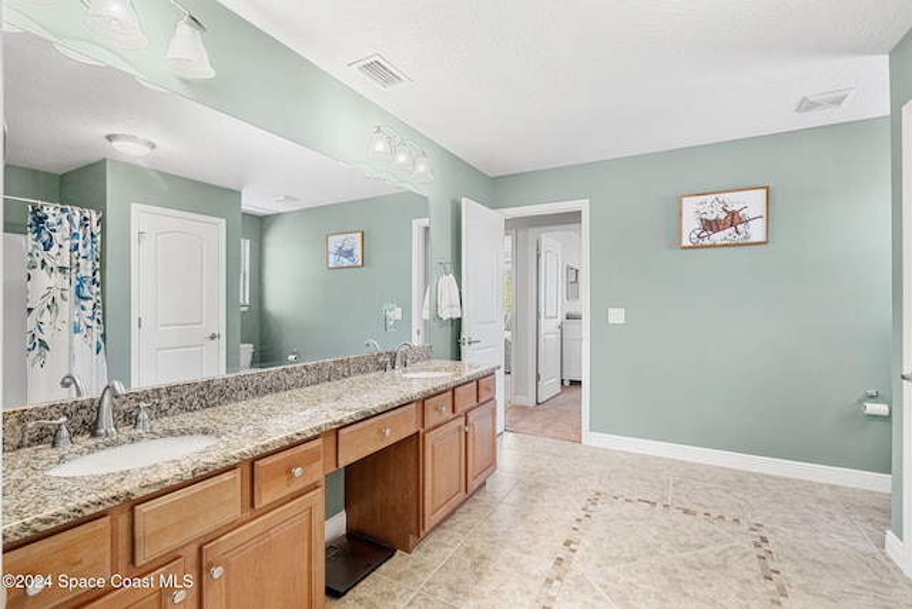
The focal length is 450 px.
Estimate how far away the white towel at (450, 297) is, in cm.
326.6
